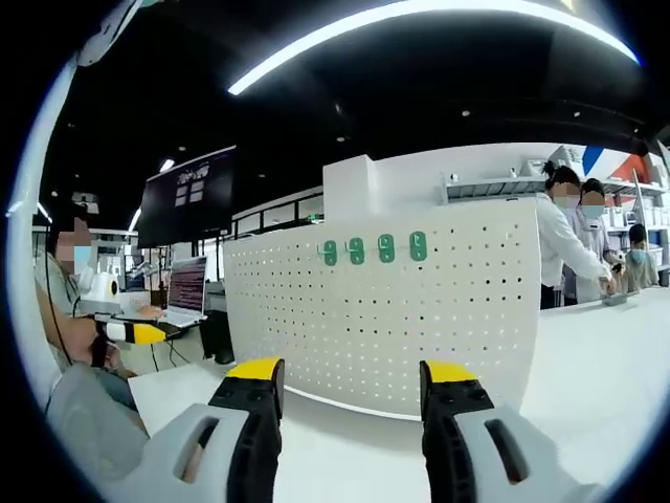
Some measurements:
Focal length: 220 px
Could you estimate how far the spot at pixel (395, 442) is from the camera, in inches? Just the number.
10.2
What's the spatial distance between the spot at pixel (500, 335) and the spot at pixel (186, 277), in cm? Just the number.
105.7
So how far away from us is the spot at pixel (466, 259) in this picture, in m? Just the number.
0.291
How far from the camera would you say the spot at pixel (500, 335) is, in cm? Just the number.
26.1
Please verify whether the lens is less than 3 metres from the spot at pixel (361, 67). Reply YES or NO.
YES
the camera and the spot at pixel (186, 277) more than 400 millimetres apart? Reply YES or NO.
YES
